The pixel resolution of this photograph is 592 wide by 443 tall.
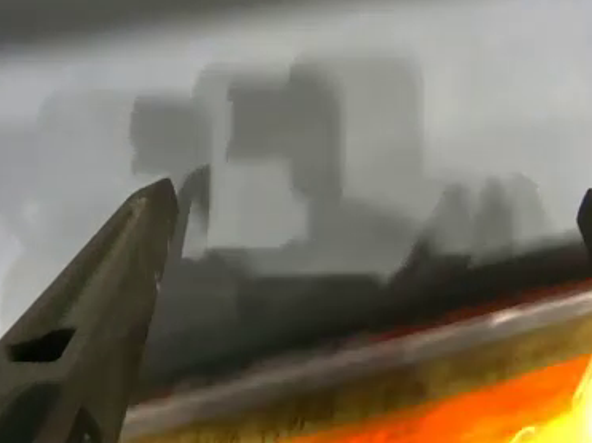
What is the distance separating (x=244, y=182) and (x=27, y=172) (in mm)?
64

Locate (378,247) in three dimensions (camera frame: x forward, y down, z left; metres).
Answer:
(0.165, 0.008, -0.027)

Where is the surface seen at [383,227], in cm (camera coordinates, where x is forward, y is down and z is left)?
(16.5, 0.2, -2.8)

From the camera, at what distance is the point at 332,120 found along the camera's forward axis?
17.0 centimetres

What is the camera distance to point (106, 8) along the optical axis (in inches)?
6.97

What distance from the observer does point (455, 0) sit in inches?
7.06

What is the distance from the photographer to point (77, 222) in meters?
0.160

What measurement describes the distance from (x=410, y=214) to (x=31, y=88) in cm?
12.4

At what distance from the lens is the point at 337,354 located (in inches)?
6.11

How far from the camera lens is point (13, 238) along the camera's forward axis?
0.159 metres

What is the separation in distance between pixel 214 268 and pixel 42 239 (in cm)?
5.0

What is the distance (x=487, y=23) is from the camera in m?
0.178

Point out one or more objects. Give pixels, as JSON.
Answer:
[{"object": "box", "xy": [471, 413]}]

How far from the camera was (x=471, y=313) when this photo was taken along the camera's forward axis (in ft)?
0.524

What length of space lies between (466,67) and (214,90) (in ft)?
0.276
